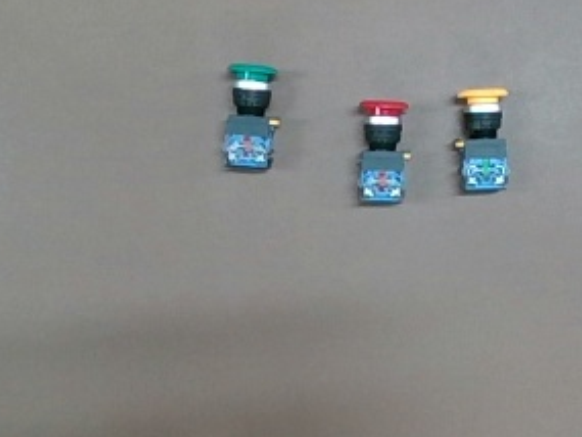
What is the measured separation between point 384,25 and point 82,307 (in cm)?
33.3

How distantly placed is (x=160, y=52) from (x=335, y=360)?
0.282 meters

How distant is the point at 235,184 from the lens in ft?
2.129

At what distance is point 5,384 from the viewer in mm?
677

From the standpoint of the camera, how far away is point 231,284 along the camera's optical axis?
653mm

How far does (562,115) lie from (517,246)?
0.110 m

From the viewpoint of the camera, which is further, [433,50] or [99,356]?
[99,356]

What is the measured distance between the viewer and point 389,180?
60.9cm

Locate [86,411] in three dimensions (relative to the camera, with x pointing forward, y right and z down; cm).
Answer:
(67.1, -16.8, 16.1)

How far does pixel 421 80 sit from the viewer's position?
0.630m

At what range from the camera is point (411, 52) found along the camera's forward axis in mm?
630

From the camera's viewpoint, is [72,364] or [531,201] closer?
[531,201]

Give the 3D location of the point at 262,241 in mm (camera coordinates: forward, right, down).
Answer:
(649, -22, 20)

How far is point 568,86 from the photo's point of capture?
0.616 metres

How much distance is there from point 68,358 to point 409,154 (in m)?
0.325

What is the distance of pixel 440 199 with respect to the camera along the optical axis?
63.2 cm

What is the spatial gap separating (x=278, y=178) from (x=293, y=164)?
16mm

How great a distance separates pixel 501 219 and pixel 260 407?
0.825ft

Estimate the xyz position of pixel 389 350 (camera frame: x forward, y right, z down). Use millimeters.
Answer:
(641, 81, 108)

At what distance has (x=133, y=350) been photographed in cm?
66.4
